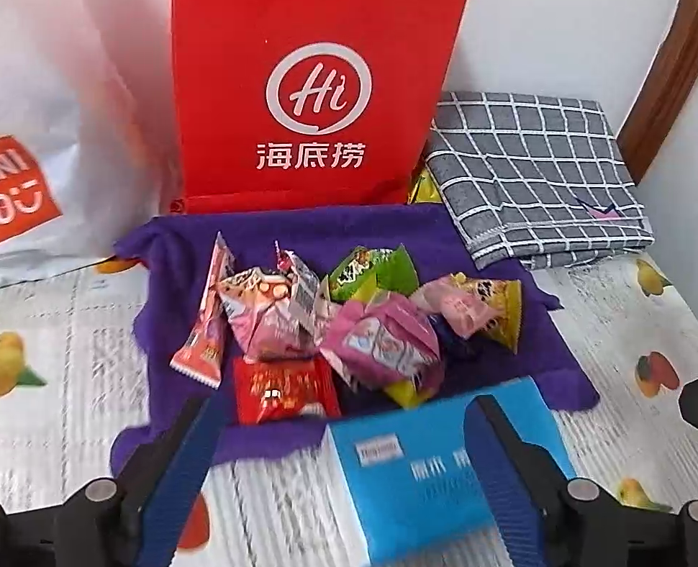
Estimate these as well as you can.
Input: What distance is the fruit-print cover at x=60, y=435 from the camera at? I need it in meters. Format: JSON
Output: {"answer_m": 0.258}
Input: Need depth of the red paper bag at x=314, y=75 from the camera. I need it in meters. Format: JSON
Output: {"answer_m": 0.313}
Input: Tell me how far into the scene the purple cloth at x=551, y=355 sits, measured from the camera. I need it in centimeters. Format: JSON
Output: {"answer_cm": 35.1}
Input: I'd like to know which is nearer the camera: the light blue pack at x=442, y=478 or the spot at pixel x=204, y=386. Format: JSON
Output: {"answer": "light blue pack at x=442, y=478"}
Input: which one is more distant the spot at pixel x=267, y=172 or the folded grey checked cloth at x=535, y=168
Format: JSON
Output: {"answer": "folded grey checked cloth at x=535, y=168"}
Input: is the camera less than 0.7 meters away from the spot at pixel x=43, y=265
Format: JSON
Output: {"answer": true}
